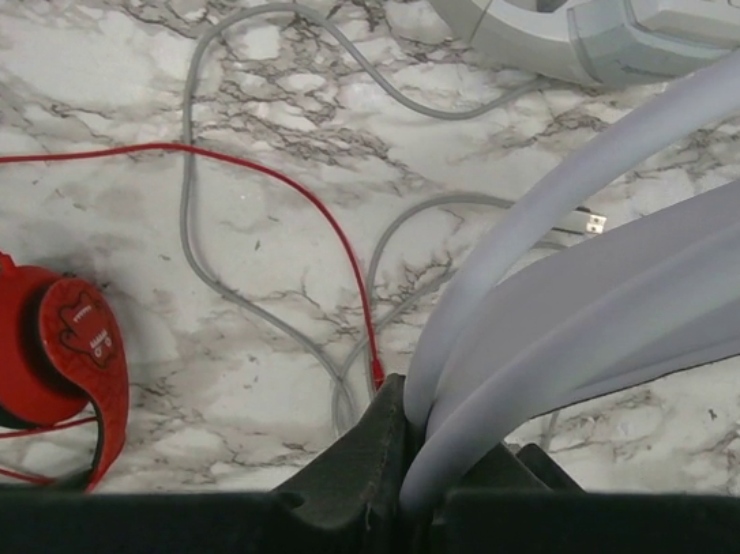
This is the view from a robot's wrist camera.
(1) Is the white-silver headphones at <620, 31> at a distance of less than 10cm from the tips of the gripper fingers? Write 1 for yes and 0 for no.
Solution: 0
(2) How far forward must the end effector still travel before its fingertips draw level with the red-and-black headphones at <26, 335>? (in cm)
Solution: 9.8
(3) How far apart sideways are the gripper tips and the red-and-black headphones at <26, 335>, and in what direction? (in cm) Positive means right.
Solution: -20.8
